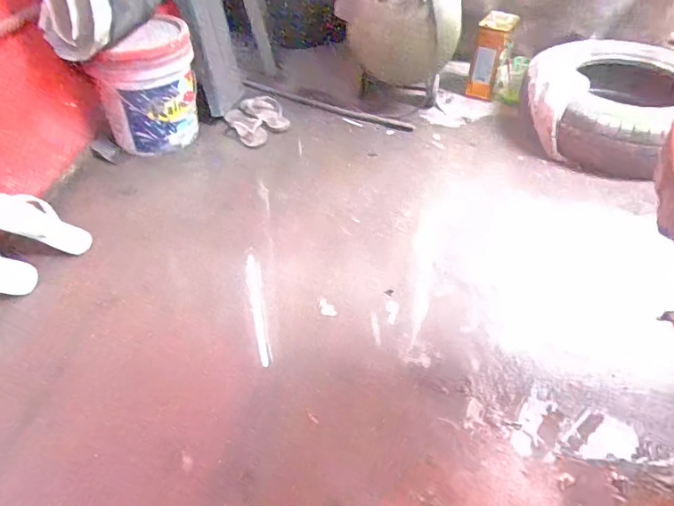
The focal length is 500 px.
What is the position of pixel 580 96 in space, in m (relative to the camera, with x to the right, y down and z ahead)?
(0.704, -0.453, 1.440)

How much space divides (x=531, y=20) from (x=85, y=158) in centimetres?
163.9

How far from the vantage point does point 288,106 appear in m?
1.781

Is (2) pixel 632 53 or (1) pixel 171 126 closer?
(1) pixel 171 126

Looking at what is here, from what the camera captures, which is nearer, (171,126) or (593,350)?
(593,350)

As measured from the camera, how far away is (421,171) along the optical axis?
160.7 cm

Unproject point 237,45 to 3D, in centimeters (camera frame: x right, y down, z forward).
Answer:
(-36.3, -75.5, 181.3)

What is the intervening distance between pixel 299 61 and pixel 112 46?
0.720 m

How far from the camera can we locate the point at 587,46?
1.785 meters

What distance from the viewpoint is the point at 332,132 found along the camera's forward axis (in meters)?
1.675

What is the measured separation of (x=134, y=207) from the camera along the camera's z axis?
1360 mm

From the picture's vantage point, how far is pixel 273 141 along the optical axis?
170.2cm

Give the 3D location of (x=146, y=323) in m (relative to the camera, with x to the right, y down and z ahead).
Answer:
(-0.561, 0.208, 1.464)

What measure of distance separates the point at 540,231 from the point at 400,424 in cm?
84.4

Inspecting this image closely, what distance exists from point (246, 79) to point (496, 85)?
92.2 centimetres

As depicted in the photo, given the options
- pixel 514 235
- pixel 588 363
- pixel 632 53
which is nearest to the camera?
pixel 588 363

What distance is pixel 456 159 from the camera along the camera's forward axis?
1622mm

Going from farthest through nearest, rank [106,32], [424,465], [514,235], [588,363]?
[514,235]
[106,32]
[588,363]
[424,465]

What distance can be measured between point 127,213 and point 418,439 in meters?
0.946

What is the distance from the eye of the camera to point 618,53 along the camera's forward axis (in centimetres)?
177.6

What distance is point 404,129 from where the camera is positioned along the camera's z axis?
1.675 m

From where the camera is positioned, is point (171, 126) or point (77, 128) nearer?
point (77, 128)

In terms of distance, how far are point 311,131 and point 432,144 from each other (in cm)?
41.1
